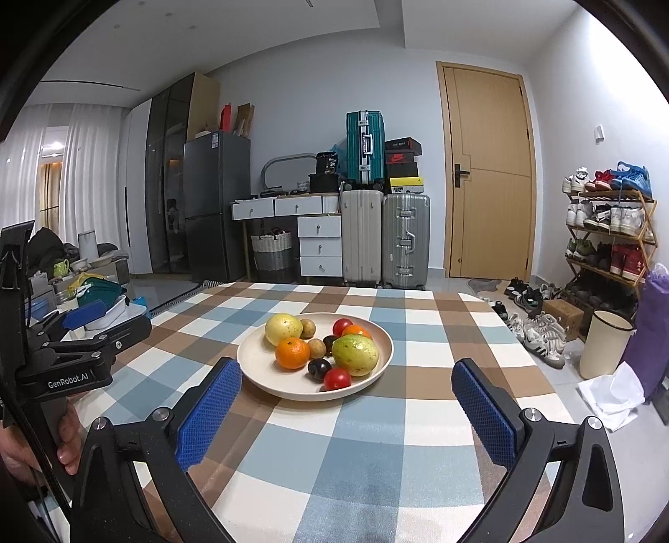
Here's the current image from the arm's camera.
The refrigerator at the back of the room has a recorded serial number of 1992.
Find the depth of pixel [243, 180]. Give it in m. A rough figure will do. The depth is 2.0 m.
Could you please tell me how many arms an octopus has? An octopus has eight arms.
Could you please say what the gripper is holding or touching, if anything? Nothing; it's empty.
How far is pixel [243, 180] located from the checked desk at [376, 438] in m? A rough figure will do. approx 2.3 m
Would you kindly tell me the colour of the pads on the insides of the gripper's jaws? The pads are blue.
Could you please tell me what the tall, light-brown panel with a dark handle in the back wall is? It is a closed door.
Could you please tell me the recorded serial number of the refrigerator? 1992
